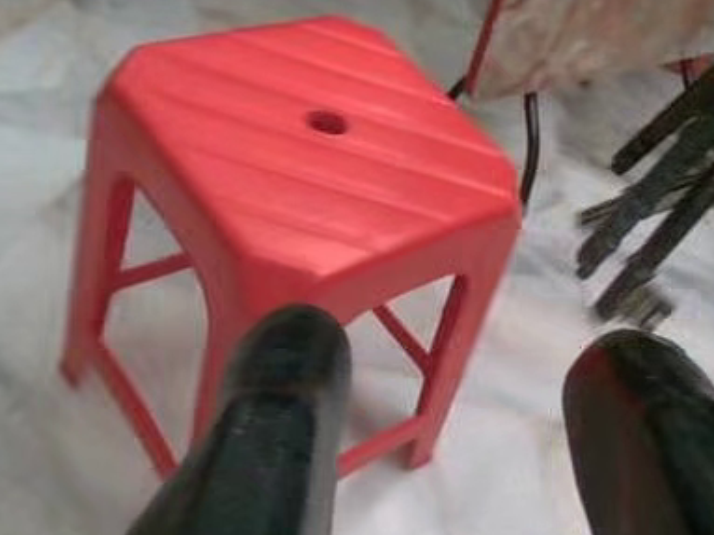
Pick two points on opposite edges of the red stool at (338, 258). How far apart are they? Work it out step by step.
Real size ≈ 38.7 cm
Endpoints: (81, 226), (499, 278)
Apparent size = √((499 - 81)² + (278 - 226)²) = 421 px
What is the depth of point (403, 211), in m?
0.564
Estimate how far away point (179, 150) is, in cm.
53.7
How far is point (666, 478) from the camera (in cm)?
7.2
